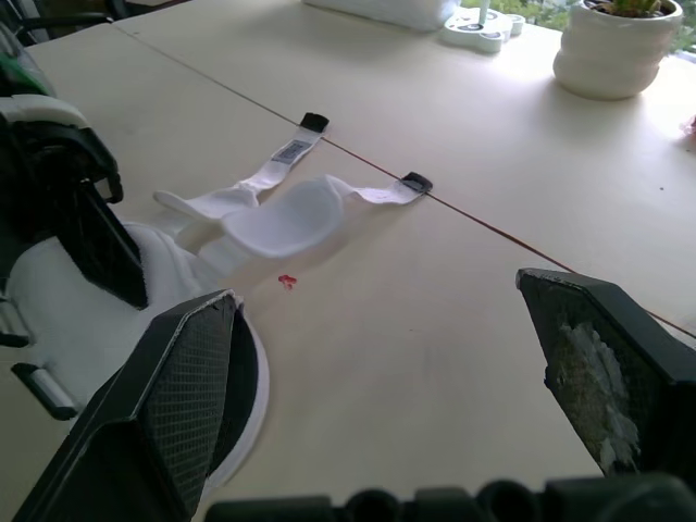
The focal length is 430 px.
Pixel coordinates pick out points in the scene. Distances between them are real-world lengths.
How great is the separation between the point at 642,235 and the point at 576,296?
0.270m

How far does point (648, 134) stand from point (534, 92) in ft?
0.380

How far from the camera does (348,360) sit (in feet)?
0.778

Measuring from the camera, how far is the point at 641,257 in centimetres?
27.7

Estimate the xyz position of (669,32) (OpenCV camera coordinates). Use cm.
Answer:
(28.2, -20.6, 36.9)

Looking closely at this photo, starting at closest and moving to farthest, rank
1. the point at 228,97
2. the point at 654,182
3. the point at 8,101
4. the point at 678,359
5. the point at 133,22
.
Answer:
the point at 678,359 → the point at 8,101 → the point at 654,182 → the point at 228,97 → the point at 133,22

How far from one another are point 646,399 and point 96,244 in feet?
0.663

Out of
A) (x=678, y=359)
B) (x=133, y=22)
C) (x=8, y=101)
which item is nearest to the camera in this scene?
(x=678, y=359)

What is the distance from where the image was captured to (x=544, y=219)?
1.013 feet

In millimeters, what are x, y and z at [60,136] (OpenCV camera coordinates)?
(-128, -57, 186)

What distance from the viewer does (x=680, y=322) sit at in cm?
24.3

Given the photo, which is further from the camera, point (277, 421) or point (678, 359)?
point (277, 421)

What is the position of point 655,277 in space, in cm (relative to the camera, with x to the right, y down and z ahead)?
(19.4, 0.8, 26.5)

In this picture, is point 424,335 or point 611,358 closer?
point 611,358

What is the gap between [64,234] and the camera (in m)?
0.184

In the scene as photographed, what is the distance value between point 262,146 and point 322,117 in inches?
2.50

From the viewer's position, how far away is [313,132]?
0.390 m

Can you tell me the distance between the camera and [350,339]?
0.808 ft

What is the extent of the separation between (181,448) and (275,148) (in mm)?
341

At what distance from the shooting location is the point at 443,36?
1.775ft

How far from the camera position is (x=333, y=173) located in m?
0.356

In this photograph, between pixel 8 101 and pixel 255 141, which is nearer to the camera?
pixel 8 101

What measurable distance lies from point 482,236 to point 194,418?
0.874 ft
